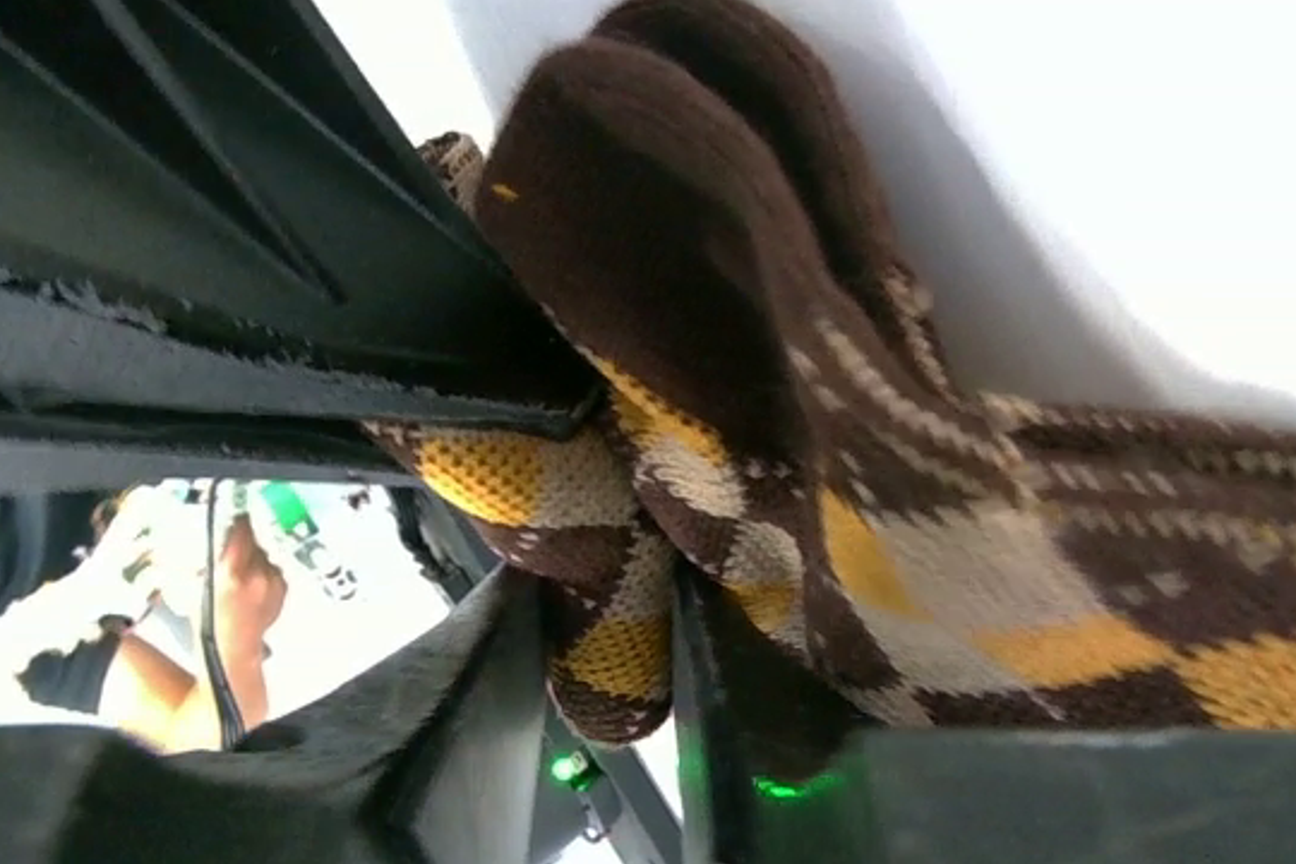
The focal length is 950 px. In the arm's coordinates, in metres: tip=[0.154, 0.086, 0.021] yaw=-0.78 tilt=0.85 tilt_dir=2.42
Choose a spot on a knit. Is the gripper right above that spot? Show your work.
Knit: pixel (975, 560)
Spot straight below the gripper: (690, 505)
Offset right in the image ≈ 0.050 m
Offset up in the image ≈ 0.070 m (as if seen from straight overhead; perspective puts the point's pixel below the landing spot)
Image right, in the arm's axes = (cos(yaw), sin(yaw)) = (cos(-0.78), sin(-0.78)) = (0.711, -0.703)
Image up, in the arm's axes = (-sin(yaw), cos(yaw)) = (0.703, 0.711)
Move = offset right × image right + offset up × image up = 0.050 × (0.711, -0.703) + 0.070 × (0.703, 0.711) = (0.085, 0.015) m
Target = tip + move = (0.154, 0.086) + (0.085, 0.015) = (0.239, 0.101) m
Length of the move = √(0.085² + 0.015²) = 0.086 m
Lined up (within 0.02 m)? 0.086 ≥ 0.02, so no
